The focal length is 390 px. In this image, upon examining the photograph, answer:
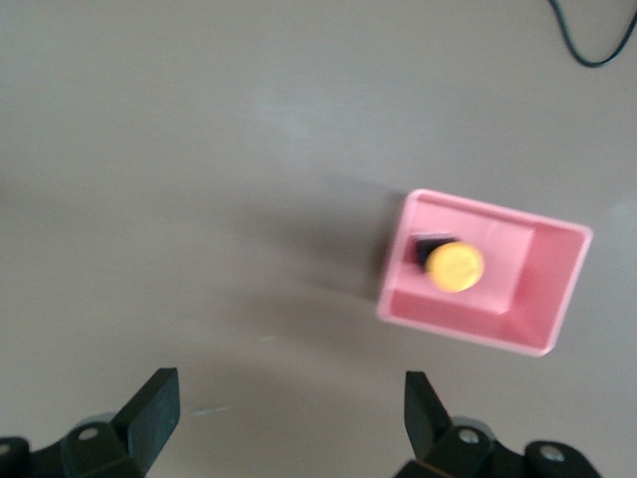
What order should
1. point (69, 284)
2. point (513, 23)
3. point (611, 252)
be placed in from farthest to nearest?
point (69, 284)
point (611, 252)
point (513, 23)

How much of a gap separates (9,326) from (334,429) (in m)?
0.36

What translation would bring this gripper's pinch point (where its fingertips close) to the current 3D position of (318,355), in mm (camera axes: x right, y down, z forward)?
(8, 58, 232)

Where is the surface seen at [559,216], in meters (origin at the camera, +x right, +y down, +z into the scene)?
(0.227, -0.023, 0.363)

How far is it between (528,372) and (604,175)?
20.6 centimetres

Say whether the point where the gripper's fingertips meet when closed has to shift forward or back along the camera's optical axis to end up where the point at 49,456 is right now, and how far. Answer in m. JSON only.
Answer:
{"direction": "back", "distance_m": 0.063}

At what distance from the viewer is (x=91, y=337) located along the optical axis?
1.315 feet

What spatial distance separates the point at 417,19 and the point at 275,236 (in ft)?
0.77

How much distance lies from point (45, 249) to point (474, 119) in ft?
1.44

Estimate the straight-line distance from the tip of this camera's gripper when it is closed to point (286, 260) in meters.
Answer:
0.22

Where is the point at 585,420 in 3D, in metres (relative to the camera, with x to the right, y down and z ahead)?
(0.276, 0.188, 0.397)

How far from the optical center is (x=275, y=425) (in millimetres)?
410

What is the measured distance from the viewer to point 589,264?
370 millimetres

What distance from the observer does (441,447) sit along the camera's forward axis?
10.0 cm

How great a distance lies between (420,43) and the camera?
0.34 metres

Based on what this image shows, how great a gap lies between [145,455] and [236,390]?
0.30m

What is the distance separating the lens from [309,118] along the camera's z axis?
0.36 m

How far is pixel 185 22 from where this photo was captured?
0.35m

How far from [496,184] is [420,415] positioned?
29.2cm

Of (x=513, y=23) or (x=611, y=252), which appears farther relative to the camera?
(x=611, y=252)

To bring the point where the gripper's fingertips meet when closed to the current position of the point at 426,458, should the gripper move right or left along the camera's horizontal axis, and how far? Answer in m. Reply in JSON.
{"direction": "right", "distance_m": 0.036}

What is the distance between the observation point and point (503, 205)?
0.36 metres

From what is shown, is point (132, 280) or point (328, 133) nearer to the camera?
point (328, 133)

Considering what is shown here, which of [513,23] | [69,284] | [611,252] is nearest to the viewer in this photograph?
[513,23]

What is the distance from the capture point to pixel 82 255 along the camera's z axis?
0.39 metres

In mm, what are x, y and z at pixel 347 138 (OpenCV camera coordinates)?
(25, -95, 359)

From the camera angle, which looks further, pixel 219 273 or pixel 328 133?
pixel 219 273
